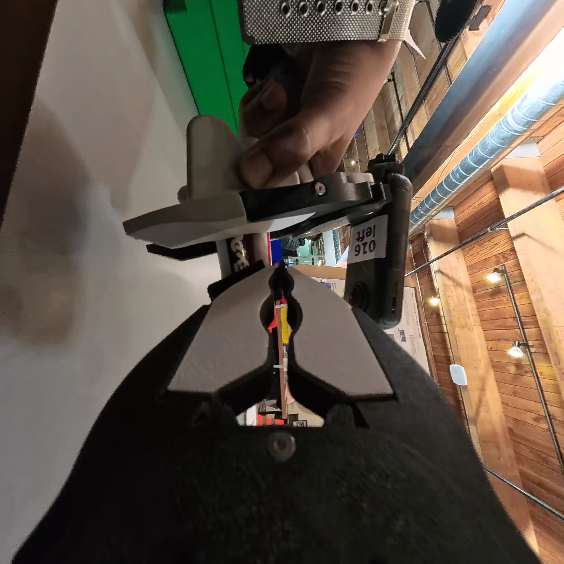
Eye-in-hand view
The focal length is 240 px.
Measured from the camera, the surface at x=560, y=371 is 203.1 centimetres away.
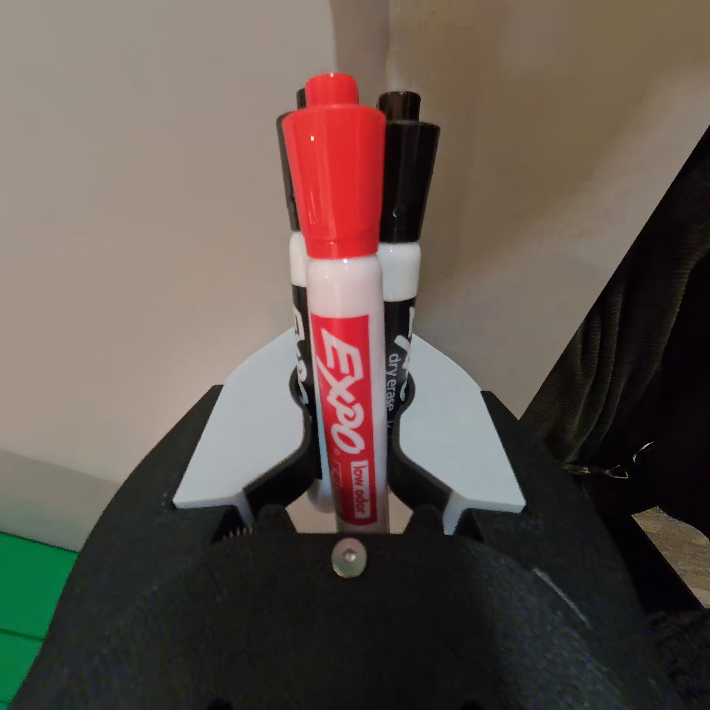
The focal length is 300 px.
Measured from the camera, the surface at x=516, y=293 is 13.7 centimetres away.
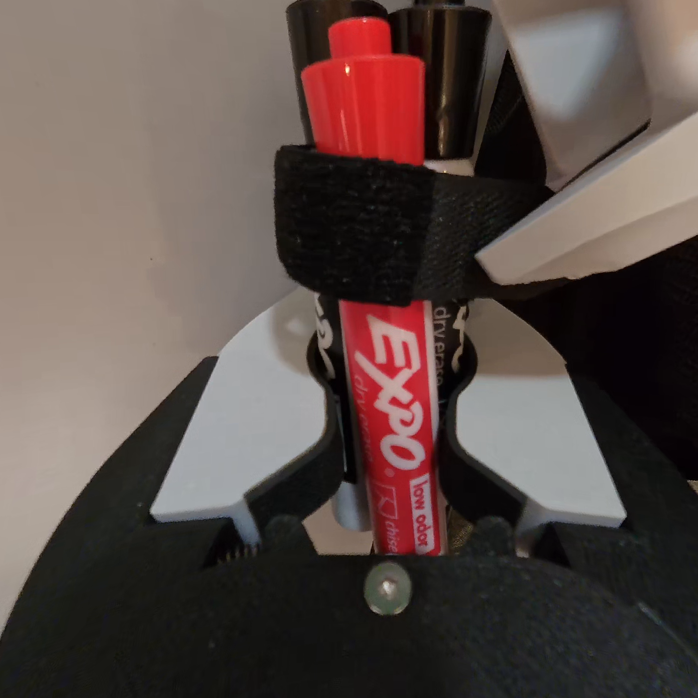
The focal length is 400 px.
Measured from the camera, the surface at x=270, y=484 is 7.0 centimetres away.
